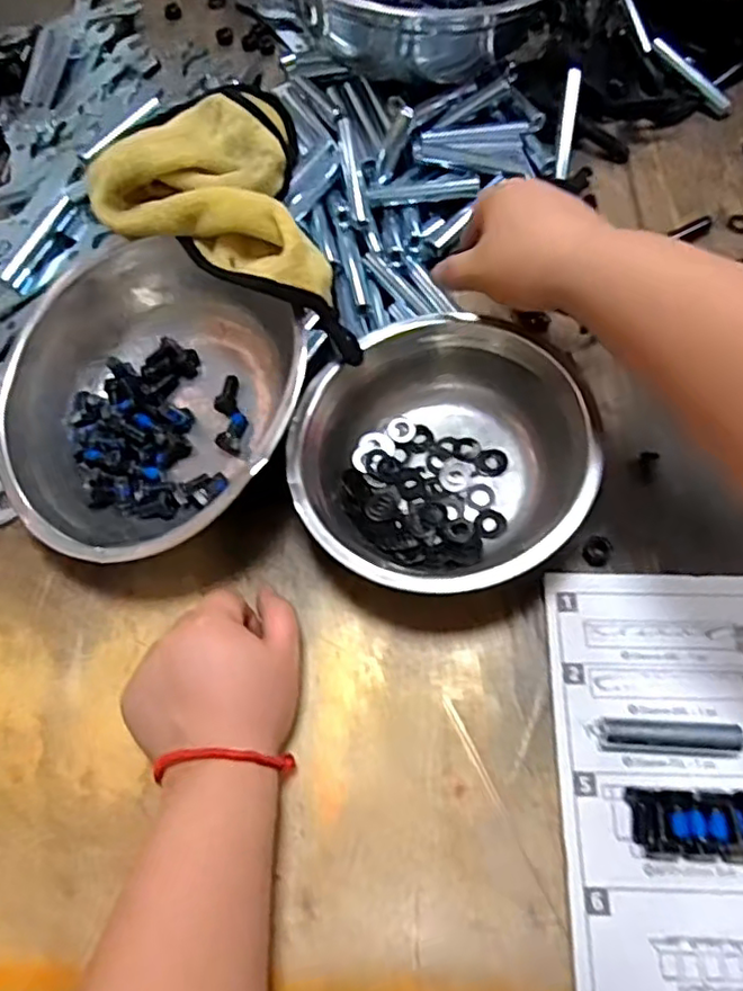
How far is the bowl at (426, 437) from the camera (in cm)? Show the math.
Endpoints: (286, 453), (604, 453)
True size ≈ 20.3 cm
Size in the image = 604 − 286 = 318 px
Focal length ≈ 680 px
Distance = focal length × true size ÷ size in the image = 680 × 20.3 ÷ 318 = 43.4 cm
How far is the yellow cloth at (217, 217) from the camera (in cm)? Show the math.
Endpoints: (86, 187), (357, 341)
True size ≈ 21.1 cm
Size in the image = √((357 − 86)² + (341 − 187)²) = 312 px
Distance = focal length × true size ÷ size in the image = 680 × 21.1 ÷ 312 = 46.0 cm
